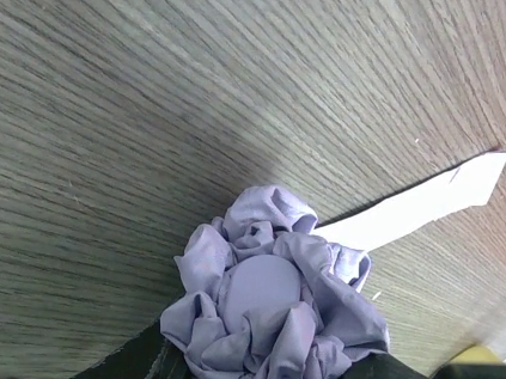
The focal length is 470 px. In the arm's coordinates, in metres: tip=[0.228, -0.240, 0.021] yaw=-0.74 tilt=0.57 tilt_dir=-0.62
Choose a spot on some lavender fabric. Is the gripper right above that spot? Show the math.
Lavender fabric: pixel (273, 319)
Where the gripper would land: (232, 272)
Gap right in the picture ~ -0.016 m, after correcting for the viewing angle (in raw pixels, the point is right of the landing spot)
Gap up in the picture ~ 0.042 m, after correcting for the viewing angle (in raw pixels, the point is below the landing spot)
Picture right, in the arm's axes = (cos(yaw), sin(yaw)) = (cos(-0.74), sin(-0.74)) = (0.738, -0.674)
Picture up, in the arm's axes = (-sin(yaw), cos(yaw)) = (0.674, 0.738)
Move = gap right * picture right + gap up * picture up = -0.016 * (0.738, -0.674) + 0.042 * (0.674, 0.738) = (0.017, 0.042) m
Goal = tip + move = (0.228, -0.240) + (0.017, 0.042) = (0.245, -0.198) m
Distance to move = sqrt(0.017**2 + 0.042**2) = 0.045 m
Lined up (within 0.02 m)? 0.045 >= 0.02, so no
